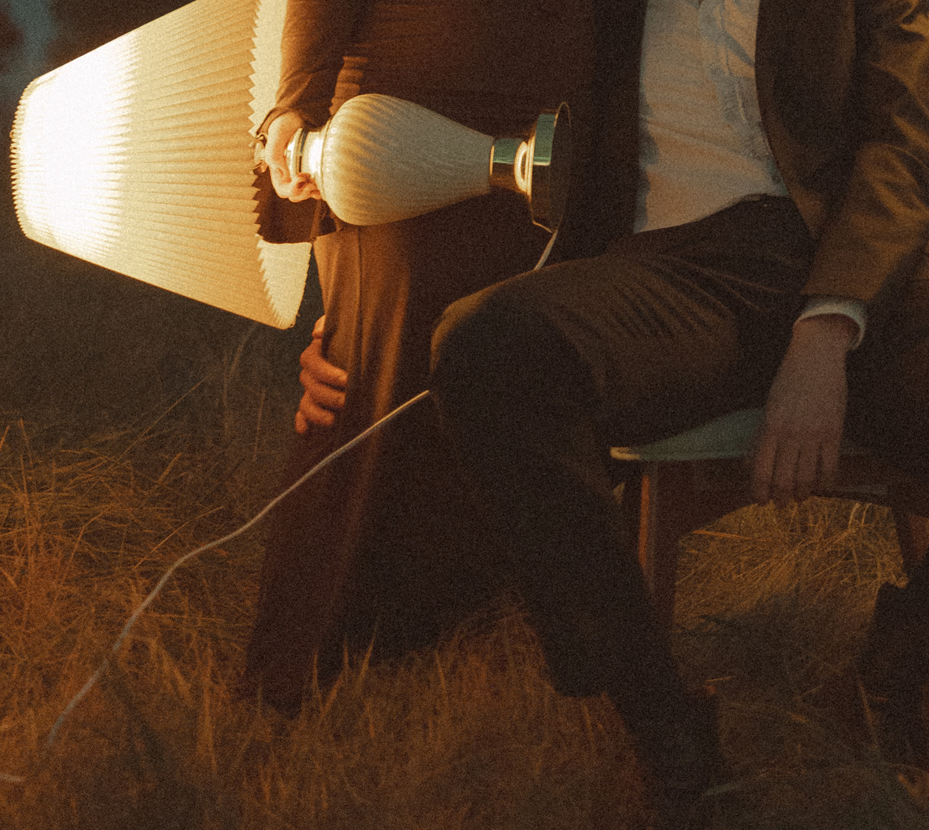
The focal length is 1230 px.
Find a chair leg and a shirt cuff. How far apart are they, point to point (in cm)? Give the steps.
Chair leg: pixel (659, 541), depth ~ 148.1 cm
Shirt cuff: pixel (839, 308), depth ~ 129.7 cm
Difference across the image ~ 31.1 cm
Depth difference = 148.1 - 129.7 = 18.4 cm
Straight-line distance = sqrt(difference across the image**2 + depth difference**2) = sqrt(31.1**2 + 18.4**2) = 36.1 cm
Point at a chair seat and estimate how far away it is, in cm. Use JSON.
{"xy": [706, 442], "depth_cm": 136.6}
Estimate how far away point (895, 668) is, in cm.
143.1
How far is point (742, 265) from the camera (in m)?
1.366
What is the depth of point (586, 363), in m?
1.224
